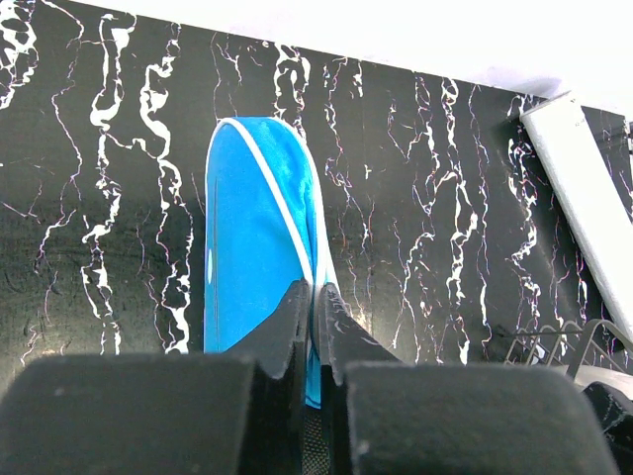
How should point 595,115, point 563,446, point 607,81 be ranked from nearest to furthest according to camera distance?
point 563,446 → point 607,81 → point 595,115

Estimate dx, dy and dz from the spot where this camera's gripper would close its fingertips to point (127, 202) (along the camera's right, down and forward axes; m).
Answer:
(-0.163, -0.053, 0.182)

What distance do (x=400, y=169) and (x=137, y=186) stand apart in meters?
0.278

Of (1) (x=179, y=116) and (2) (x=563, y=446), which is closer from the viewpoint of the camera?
(2) (x=563, y=446)

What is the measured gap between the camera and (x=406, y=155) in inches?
17.80

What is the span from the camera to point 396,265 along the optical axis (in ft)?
1.420

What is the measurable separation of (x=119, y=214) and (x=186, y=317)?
0.106m

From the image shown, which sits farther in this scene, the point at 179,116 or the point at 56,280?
the point at 179,116

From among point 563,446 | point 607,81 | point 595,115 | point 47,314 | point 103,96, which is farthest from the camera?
point 595,115

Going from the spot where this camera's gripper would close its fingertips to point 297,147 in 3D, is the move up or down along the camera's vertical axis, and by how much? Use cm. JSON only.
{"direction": "up", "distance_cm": 6.1}

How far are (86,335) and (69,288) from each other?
0.134 ft

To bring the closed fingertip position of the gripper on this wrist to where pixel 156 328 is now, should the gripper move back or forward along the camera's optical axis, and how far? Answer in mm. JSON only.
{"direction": "forward", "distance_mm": 182}

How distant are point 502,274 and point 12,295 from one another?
20.30 inches

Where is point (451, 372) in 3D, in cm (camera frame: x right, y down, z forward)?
(1.1, 1.1, 3.3)

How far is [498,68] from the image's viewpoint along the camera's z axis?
1.572 feet

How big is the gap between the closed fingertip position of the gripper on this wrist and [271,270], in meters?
0.031

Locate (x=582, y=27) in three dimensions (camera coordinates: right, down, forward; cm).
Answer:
(27.9, -22.6, 40.3)

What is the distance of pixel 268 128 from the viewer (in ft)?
0.588

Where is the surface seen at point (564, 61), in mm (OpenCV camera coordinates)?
(303, -221, 470)

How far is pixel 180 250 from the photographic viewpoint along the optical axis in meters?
0.345

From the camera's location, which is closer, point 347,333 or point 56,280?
point 347,333

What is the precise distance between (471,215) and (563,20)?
223 millimetres

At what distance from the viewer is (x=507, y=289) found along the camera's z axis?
1.628ft

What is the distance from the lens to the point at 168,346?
1.095 feet

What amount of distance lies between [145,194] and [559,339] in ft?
1.458

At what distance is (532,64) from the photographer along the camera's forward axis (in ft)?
1.554

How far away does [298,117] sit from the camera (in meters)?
0.402
